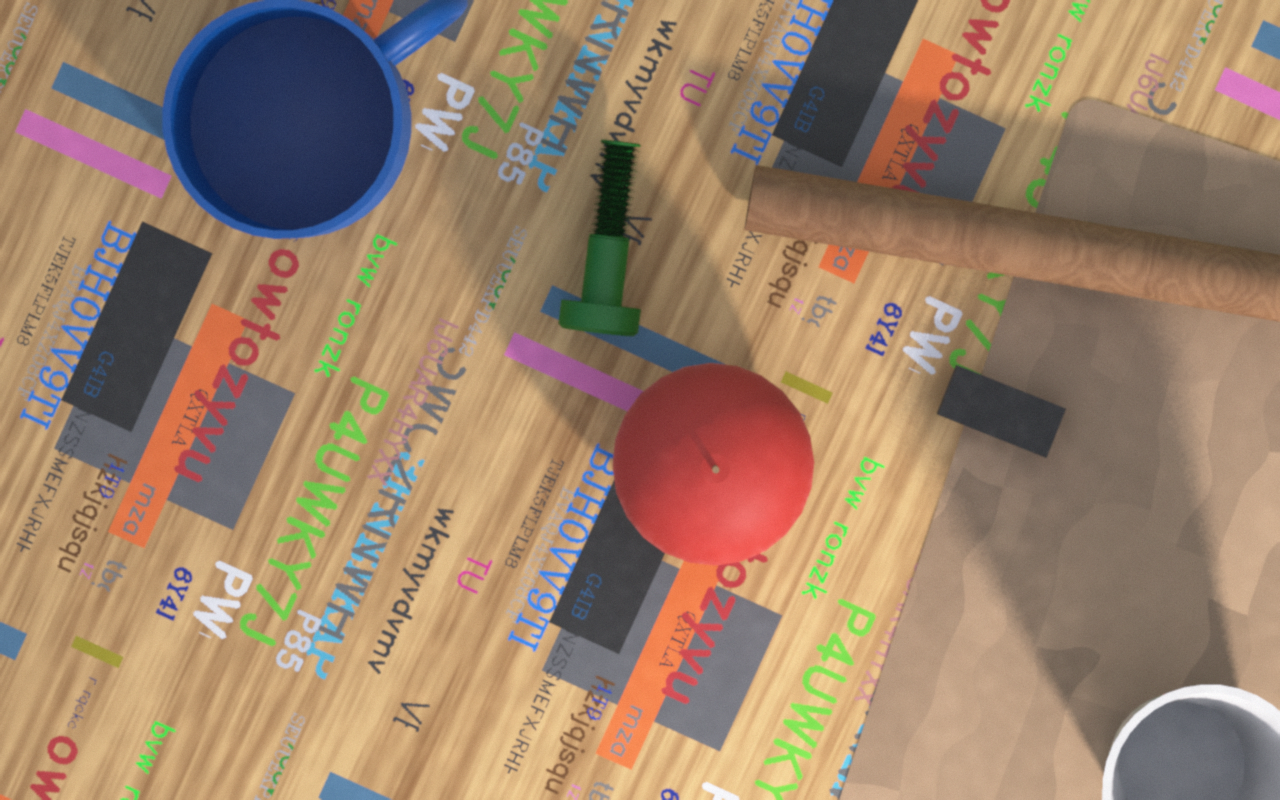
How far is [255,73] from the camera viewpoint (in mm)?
1972

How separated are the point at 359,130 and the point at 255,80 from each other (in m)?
0.044

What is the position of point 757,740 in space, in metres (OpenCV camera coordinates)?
(0.045, 0.130, 1.987)

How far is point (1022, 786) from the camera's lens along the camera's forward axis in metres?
1.987

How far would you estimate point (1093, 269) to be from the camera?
1956 millimetres

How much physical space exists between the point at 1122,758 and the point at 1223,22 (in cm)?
28.2

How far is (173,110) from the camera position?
1891mm

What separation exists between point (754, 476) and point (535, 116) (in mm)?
170

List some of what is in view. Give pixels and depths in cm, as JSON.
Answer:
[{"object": "bolt", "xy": [607, 253], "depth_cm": 195.6}, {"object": "mug", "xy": [293, 114], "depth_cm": 197.3}]

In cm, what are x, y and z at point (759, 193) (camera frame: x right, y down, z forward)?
(4.5, -7.7, 195.3)

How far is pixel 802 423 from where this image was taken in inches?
76.35

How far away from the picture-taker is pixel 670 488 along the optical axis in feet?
6.288

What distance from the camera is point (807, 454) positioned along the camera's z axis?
193.4cm

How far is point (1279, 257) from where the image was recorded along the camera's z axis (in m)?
1.963

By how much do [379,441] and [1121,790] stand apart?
0.311m
